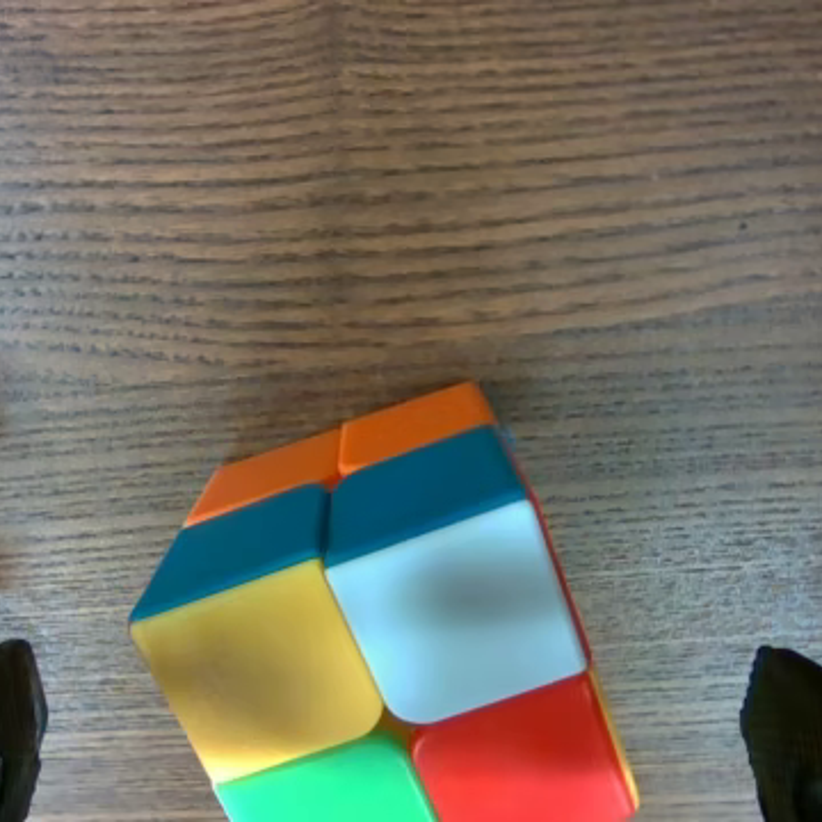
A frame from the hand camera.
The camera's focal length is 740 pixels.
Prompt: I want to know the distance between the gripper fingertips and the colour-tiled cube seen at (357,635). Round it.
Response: 0.01 m.

